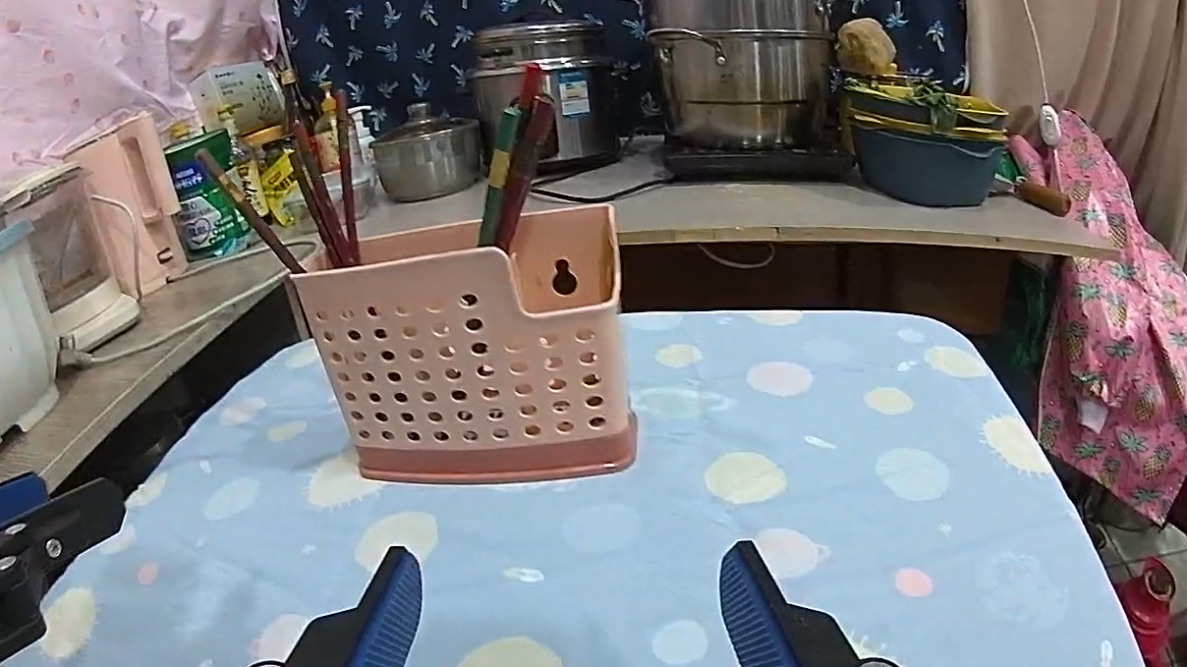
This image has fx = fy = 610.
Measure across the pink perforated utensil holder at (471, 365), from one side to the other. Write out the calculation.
Real span ~ 16.0 cm
Opposite edges: (448, 226), (480, 481)
Span in pixels = sqrt((480 - 448)**2 + (481 - 226)**2) = 257 px
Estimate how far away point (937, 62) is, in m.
0.832
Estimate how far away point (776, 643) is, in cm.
8.1
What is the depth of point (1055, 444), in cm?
72.4
